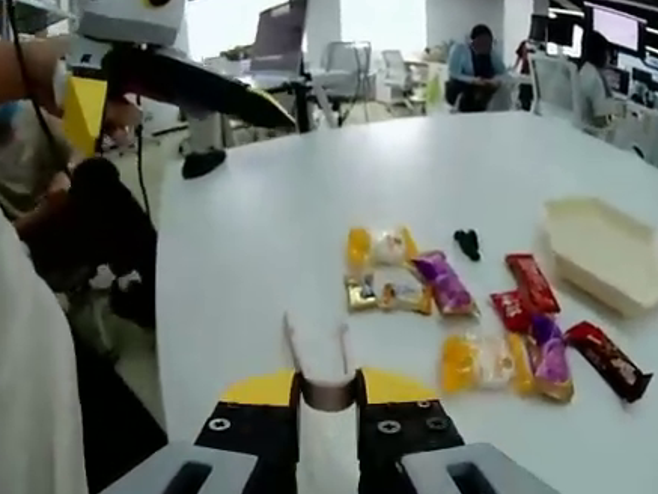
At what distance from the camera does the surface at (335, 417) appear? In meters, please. 0.184 m, roughly.
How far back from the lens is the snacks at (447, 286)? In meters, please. Somewhere near 0.252 m.
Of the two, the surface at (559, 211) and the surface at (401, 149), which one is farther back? The surface at (401, 149) is the more distant one.
